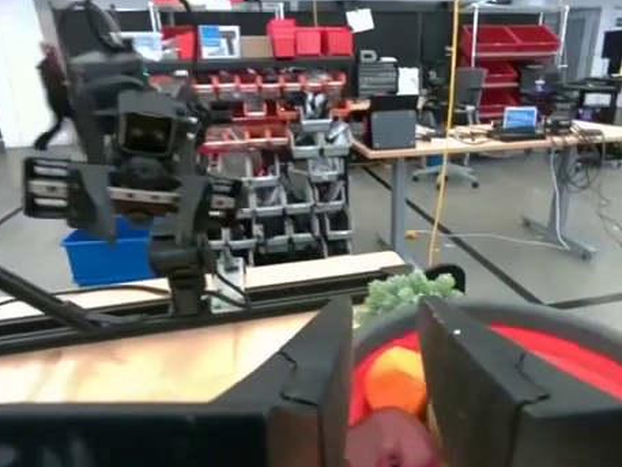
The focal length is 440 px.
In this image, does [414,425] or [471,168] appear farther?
[471,168]

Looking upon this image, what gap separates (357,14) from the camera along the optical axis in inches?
180.94

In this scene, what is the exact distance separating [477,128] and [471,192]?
1.483m

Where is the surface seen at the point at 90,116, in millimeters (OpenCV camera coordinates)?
(-207, -110, 426)

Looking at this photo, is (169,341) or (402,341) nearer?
(402,341)

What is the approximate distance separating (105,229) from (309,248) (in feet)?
6.960

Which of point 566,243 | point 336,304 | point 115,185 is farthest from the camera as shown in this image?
point 566,243

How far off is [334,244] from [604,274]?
1603mm

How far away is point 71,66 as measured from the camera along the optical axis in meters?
0.426

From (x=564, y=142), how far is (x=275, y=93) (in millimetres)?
1624

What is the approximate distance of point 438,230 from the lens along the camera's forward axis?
321.2 cm

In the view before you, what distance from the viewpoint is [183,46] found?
7.154 ft

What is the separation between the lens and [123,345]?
2.141 ft

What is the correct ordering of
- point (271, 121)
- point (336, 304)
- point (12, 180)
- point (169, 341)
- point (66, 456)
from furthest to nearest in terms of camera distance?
point (12, 180)
point (271, 121)
point (169, 341)
point (336, 304)
point (66, 456)

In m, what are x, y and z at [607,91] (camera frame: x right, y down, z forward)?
(3.145, -1.501, 4.417)

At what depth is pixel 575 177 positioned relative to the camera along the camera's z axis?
2.882m

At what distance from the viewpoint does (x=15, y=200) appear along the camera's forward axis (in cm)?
407.9

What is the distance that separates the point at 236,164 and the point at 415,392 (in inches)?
84.68

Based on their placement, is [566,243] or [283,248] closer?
[283,248]

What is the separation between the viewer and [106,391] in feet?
1.842

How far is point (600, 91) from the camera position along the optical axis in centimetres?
440.5

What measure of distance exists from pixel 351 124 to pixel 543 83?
3014 millimetres

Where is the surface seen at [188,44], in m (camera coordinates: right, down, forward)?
(-0.587, -0.913, 2.161)
